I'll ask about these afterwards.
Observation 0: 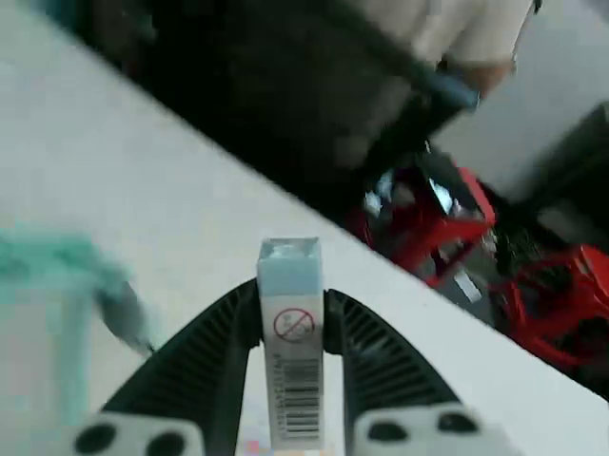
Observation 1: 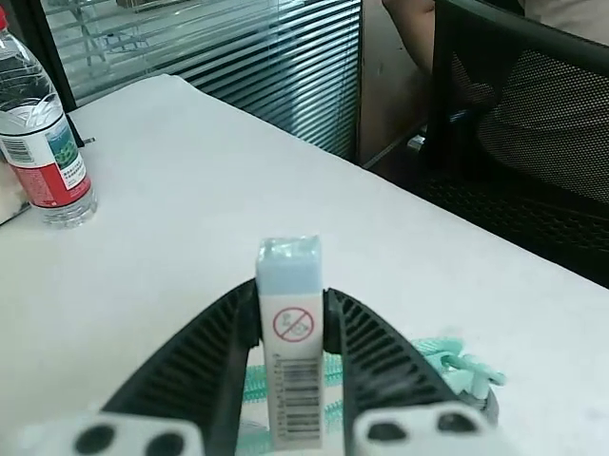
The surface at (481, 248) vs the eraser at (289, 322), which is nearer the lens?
The eraser at (289, 322).
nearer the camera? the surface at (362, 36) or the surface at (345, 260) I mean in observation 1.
The surface at (345, 260).
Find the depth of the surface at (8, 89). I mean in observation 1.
372 mm.
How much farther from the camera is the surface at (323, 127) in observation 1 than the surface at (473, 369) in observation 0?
733 mm.
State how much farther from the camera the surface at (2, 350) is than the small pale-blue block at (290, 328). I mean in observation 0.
179 mm.
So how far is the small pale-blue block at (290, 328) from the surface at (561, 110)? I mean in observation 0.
2175 mm.
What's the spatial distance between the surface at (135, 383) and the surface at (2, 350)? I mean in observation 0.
291 mm.
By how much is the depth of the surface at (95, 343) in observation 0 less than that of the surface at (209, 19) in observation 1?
498 mm.
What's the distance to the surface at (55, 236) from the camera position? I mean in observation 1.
465 mm.
